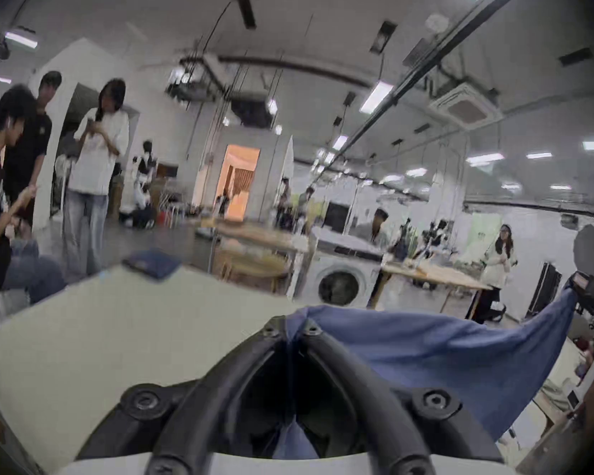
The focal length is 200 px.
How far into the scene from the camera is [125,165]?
10.813 ft

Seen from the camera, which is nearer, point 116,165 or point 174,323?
point 174,323

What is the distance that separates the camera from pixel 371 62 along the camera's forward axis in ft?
12.638

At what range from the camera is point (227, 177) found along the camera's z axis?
629.6 cm

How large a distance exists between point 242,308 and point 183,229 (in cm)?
362.8

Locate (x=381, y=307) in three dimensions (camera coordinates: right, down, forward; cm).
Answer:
(118.7, 97.7, 259.7)

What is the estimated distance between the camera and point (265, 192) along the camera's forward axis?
6271 millimetres

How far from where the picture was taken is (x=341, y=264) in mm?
1582

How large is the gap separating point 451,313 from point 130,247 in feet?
16.443

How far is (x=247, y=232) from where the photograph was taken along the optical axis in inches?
66.13

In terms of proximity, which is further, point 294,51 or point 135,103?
point 294,51

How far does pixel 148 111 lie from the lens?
10.813 ft

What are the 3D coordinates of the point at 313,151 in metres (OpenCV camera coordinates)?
(0.789, -3.998, 8.947)

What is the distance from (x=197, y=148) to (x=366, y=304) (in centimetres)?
599.8

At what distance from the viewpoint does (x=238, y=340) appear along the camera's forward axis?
64.8cm

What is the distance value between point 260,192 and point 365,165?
5608 millimetres

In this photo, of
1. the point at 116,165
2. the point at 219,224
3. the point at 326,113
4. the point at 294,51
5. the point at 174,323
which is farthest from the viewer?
the point at 326,113

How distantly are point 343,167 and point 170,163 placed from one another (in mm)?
7258

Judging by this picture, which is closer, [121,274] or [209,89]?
[121,274]

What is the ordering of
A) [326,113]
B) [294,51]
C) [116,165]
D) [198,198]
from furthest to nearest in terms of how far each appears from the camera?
1. [326,113]
2. [198,198]
3. [294,51]
4. [116,165]

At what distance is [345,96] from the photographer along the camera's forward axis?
6.087 meters

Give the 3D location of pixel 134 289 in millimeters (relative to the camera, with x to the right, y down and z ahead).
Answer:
(-672, 229, 651)

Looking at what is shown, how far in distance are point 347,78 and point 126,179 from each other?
17.318ft
